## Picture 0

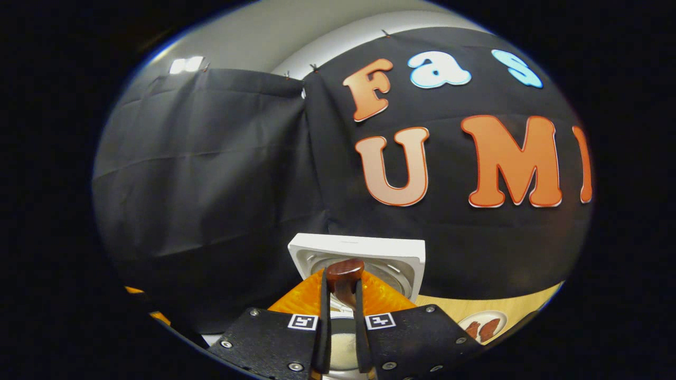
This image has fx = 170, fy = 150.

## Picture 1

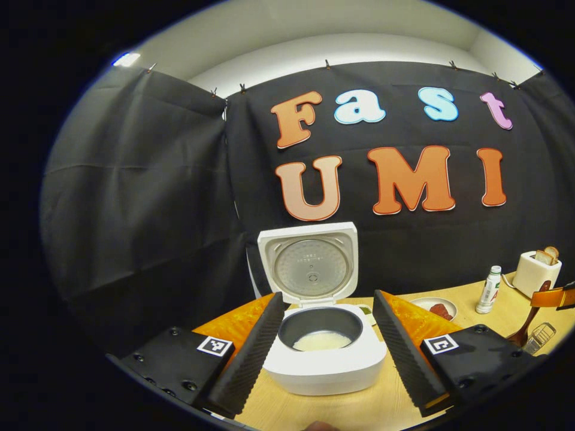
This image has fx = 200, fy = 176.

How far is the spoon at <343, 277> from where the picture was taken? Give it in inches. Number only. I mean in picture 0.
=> 4.3
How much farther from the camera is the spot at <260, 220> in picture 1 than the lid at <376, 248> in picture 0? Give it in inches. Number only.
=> 31.6
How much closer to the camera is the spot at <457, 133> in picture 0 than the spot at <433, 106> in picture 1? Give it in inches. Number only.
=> 5.5
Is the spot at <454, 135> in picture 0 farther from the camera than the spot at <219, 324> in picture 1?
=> Yes
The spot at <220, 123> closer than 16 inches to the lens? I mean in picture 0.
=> No
